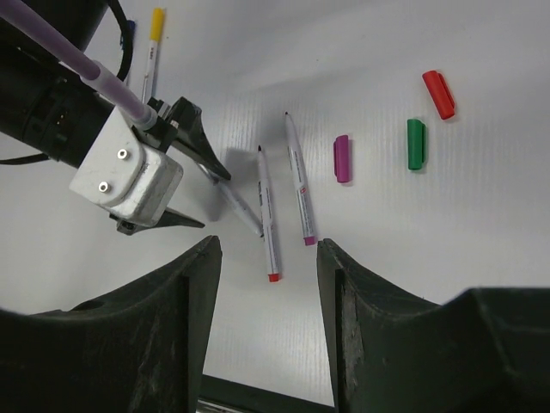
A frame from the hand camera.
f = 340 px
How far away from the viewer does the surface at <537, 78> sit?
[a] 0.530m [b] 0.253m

b

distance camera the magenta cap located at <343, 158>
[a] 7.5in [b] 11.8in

b

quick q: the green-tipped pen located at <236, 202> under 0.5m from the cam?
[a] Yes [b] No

a

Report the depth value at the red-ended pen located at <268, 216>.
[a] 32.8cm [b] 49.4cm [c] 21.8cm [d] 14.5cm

a

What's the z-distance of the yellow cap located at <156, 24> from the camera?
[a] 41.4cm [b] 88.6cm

a

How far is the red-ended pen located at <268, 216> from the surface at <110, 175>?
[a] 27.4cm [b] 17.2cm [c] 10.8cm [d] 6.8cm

b

